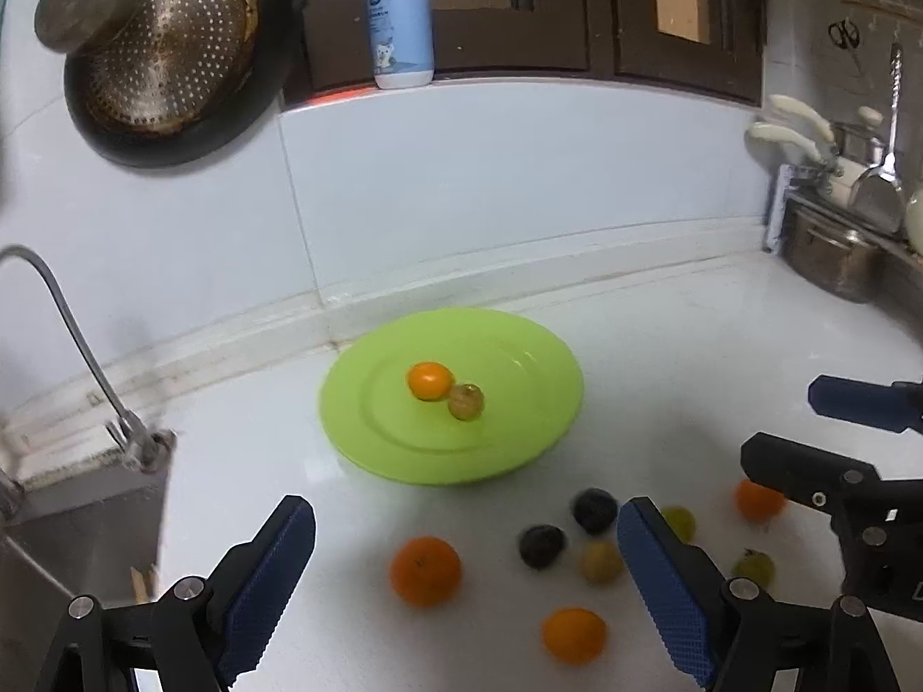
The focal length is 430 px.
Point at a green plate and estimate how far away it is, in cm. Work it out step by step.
Position in the image: (527, 373)
Edges: (321, 396), (582, 396)
Size in the image = 582 − 321 = 261 px
Physical size ≈ 21.3 cm
Distance from the camera = focal length × physical size ÷ size in the image = 430 × 21.3 ÷ 261 = 35.1 cm
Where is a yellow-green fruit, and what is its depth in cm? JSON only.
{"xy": [601, 565], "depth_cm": 21.8}
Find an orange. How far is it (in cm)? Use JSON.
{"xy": [426, 571], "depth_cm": 21.3}
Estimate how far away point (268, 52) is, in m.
0.235
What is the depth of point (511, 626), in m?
0.213
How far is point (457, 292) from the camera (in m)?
0.458
